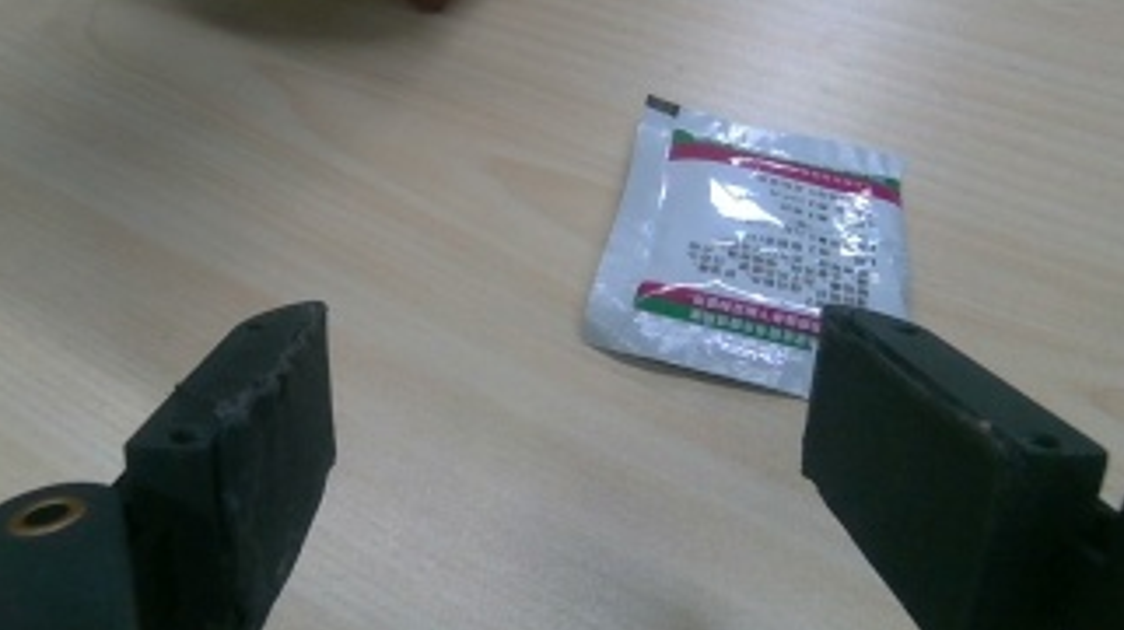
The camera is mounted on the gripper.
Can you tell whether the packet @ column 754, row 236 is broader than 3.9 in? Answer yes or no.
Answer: no
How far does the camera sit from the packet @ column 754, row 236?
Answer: 0.175 m
